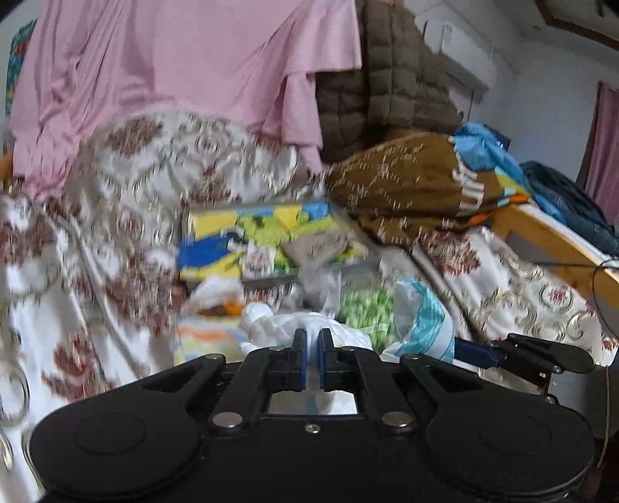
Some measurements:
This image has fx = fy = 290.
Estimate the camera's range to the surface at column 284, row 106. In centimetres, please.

75.8 cm

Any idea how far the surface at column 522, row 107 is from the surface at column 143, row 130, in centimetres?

305.9 cm

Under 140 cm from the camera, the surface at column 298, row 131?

Yes

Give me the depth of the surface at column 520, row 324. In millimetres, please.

415 mm

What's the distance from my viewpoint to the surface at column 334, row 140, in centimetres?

82.2 cm

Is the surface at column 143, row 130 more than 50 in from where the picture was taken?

No

